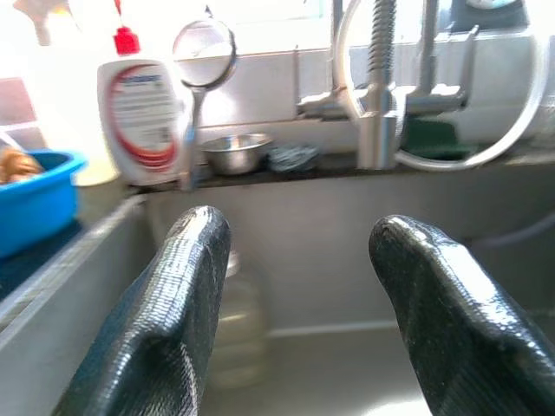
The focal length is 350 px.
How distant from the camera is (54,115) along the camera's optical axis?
0.391 metres

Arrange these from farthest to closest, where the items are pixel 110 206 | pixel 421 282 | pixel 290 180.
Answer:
pixel 290 180 → pixel 110 206 → pixel 421 282

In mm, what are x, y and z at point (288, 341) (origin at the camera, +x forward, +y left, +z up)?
(474, -11, -185)

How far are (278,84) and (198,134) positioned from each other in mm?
115

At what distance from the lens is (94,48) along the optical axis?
36.8 cm

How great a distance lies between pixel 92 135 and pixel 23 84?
0.101 meters

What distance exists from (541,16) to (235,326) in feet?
1.637

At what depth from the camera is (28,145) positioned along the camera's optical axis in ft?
1.349

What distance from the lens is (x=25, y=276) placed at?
23.6cm

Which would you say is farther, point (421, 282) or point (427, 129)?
point (427, 129)

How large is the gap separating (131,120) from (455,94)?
1.169 ft

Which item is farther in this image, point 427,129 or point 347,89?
point 427,129

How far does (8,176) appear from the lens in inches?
12.77

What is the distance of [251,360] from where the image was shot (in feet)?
1.379

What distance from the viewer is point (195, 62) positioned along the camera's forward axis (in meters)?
0.398

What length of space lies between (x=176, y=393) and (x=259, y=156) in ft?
1.165

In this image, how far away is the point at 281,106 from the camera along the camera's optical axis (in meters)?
0.422

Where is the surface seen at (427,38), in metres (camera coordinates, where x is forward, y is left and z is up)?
(0.362, -0.154, 0.177)

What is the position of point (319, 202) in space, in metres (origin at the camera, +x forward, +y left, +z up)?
(0.411, -0.046, 0.006)

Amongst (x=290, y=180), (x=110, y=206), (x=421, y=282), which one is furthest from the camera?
(x=290, y=180)

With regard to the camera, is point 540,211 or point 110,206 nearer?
point 110,206

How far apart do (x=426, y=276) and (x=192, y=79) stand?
15.23 inches

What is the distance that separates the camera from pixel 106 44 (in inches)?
14.42
